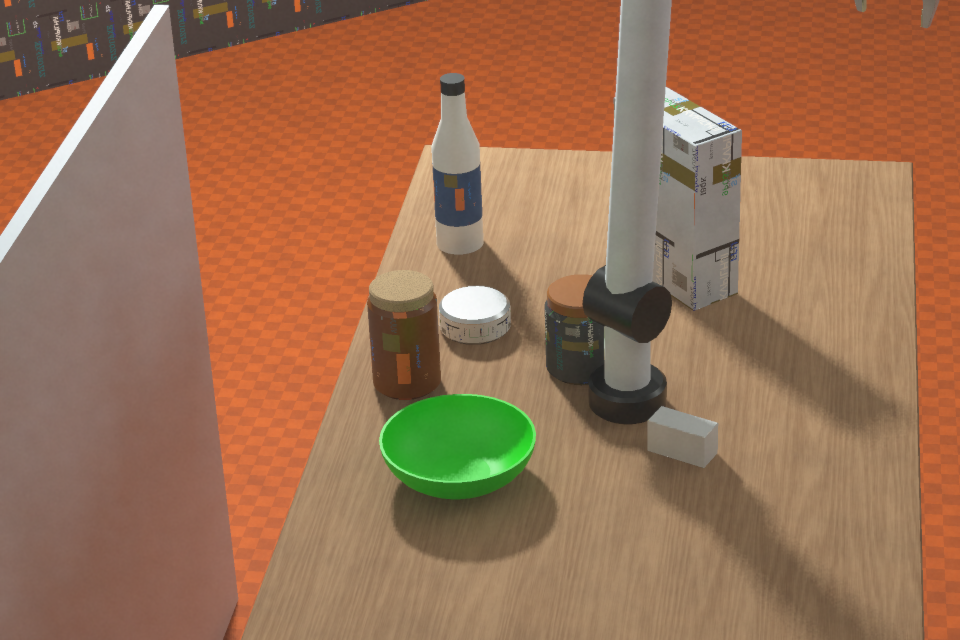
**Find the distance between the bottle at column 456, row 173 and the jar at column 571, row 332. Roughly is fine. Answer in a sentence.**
The distance of the bottle at column 456, row 173 from the jar at column 571, row 332 is about 1 foot.

